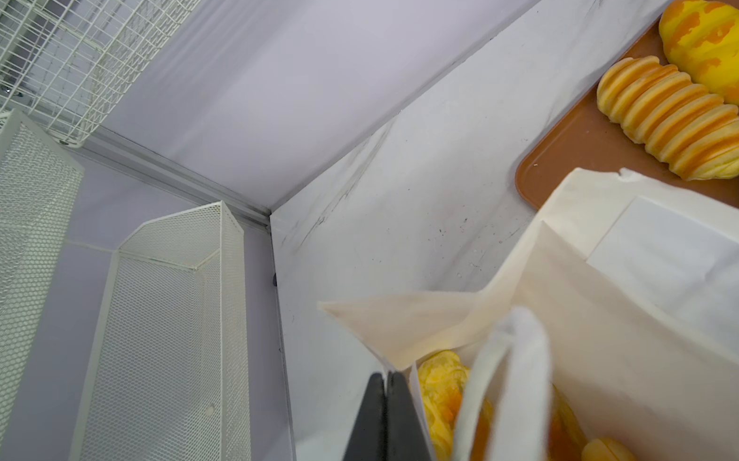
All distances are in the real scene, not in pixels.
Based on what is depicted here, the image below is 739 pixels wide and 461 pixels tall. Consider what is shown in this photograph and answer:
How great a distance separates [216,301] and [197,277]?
0.054 meters

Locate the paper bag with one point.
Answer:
(632,353)

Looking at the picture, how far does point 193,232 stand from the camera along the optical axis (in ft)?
1.330

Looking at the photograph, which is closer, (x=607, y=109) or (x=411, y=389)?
(x=411, y=389)

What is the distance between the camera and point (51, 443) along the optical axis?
30.8 cm

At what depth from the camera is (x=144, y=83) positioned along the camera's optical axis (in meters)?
0.433

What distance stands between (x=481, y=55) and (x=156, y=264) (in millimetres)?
528

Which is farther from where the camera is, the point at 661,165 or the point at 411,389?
the point at 661,165

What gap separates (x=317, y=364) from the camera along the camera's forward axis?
1.532 ft

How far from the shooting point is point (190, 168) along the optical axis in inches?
21.85

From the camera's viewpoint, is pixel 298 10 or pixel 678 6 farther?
pixel 298 10

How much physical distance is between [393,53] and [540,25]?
0.692ft

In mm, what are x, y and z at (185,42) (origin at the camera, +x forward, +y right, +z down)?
(405, -231, -223)

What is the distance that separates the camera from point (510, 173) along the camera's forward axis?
0.381m

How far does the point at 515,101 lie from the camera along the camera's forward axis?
1.326 feet

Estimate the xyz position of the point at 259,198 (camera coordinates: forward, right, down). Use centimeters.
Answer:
(64.7, -21.7, -6.2)

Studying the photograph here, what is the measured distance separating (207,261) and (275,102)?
0.242 meters

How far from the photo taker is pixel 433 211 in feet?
1.406
